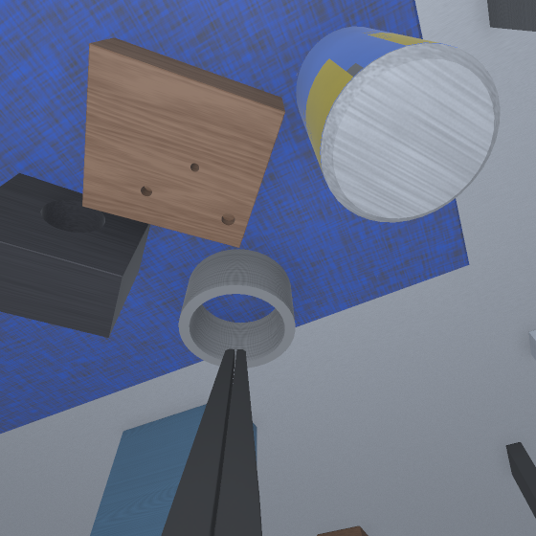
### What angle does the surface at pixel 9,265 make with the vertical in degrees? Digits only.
90

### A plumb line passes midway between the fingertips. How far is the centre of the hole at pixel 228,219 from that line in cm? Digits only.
1.1

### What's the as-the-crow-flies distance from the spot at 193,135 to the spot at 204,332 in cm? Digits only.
17.2

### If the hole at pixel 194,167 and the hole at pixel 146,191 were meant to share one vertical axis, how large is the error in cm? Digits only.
3.5

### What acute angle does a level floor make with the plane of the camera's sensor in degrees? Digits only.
36

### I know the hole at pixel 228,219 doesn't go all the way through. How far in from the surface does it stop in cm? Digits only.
0.7

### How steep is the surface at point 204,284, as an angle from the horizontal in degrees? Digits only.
90

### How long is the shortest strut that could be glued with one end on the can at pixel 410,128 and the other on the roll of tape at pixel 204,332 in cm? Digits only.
10.5

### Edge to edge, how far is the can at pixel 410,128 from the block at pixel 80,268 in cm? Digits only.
13.4

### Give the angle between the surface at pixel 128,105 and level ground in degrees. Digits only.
0

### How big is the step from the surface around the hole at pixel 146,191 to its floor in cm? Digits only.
0.8

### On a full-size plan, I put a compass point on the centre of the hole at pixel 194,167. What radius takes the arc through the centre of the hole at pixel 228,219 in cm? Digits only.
4.0

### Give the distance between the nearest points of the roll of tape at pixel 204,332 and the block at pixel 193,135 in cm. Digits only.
2.6

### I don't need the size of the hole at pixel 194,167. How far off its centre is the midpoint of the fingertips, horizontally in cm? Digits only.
4.6

